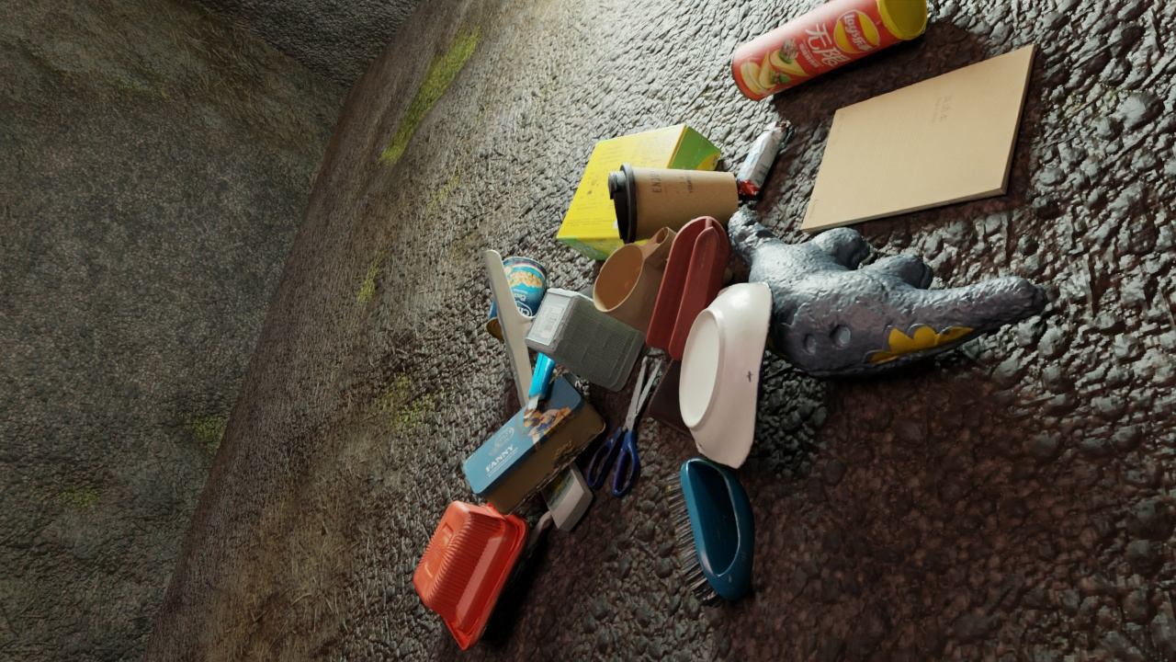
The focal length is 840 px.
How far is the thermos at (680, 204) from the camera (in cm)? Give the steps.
Opposite edges: (614, 207), (736, 183)
True size across the view ≈ 14.1 cm
Size in the image = √((736 − 614)² + (207 − 183)²) = 124 px
Distance from the camera = focal length × true size / size in the image = 840 × 14.1 / 124 = 95.5 cm
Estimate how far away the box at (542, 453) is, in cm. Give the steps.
Opposite edges: (476, 495), (583, 399)
True size across the view ≈ 17.3 cm
Size in the image = √((583 − 476)² + (495 − 399)²) = 144 px
Distance from the camera = focal length × true size / size in the image = 840 × 17.3 / 144 = 100.9 cm
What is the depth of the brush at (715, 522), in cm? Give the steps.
Opposite edges: (698, 457), (730, 600)
True size across the view ≈ 13.2 cm
Size in the image = √((730 − 698)² + (600 − 457)²) = 147 px
Distance from the camera = focal length × true size / size in the image = 840 × 13.2 / 147 = 75.4 cm
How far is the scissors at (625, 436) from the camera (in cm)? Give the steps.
Opposite edges: (662, 356), (595, 491)
True size across the view ≈ 17.0 cm
Size in the image = √((662 − 595)² + (491 − 356)²) = 151 px
Distance from the camera = focal length × true size / size in the image = 840 × 17.0 / 151 = 94.6 cm
